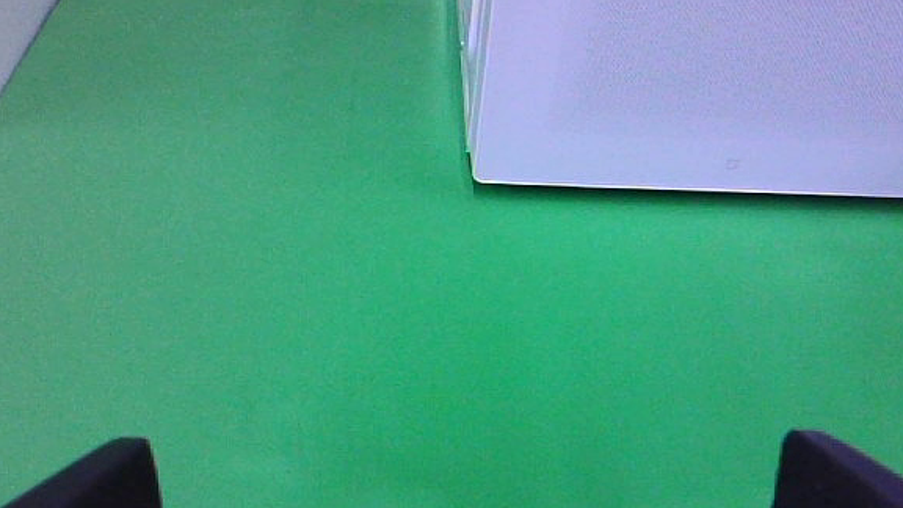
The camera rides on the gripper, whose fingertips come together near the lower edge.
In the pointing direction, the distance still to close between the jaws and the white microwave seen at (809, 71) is 37.1 cm.
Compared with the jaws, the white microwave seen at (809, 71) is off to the right.
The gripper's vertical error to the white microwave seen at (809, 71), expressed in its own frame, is 2.9 cm up.
